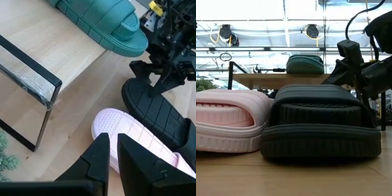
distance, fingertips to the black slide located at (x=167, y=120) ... 0.331 m.
